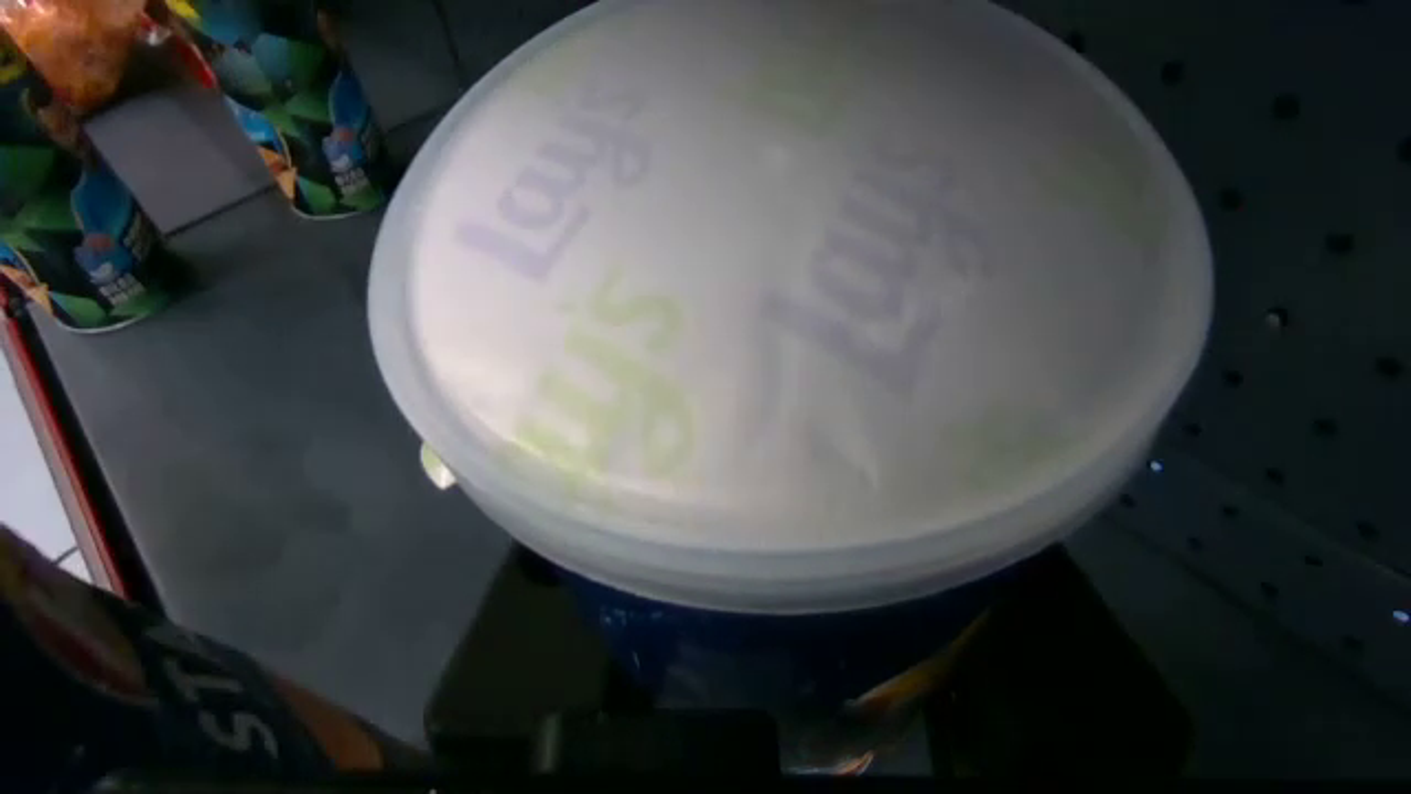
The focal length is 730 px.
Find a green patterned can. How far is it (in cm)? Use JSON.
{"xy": [267, 40], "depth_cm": 33.4}
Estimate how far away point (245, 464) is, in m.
0.313
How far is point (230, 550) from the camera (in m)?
0.287
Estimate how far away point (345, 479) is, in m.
0.306
